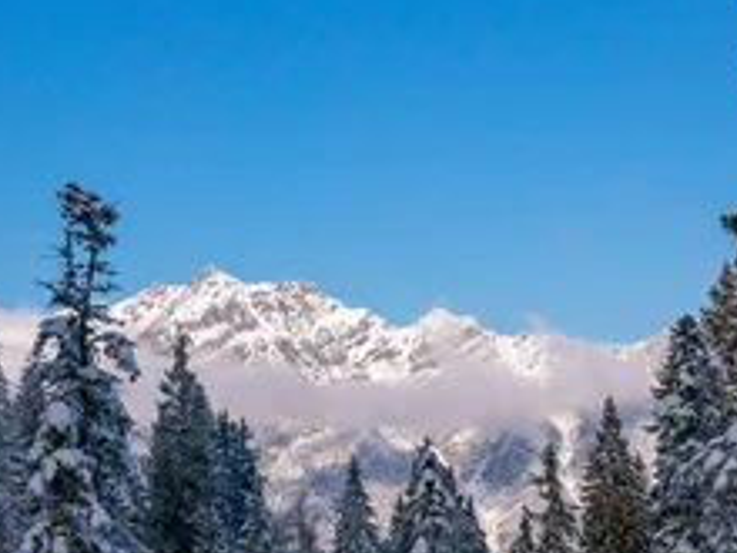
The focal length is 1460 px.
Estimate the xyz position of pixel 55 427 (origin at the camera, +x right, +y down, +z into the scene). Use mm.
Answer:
(-8628, 4139, 39868)

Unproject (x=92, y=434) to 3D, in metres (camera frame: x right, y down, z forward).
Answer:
(-7.93, 4.50, 41.56)

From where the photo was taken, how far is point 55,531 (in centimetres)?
3927

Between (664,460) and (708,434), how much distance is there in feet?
7.82

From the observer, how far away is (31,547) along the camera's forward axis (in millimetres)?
39316

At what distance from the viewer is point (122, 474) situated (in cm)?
4301

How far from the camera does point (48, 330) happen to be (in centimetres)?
4167

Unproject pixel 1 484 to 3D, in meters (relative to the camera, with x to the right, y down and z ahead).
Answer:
(-14.56, 8.22, 57.45)

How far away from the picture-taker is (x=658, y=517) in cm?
6021

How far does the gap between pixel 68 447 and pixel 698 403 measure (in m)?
25.4

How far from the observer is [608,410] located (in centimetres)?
7229

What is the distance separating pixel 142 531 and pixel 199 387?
661 centimetres

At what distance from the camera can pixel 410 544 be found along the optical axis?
8050 centimetres

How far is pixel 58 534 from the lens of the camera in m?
39.2

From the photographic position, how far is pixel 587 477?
7062 centimetres
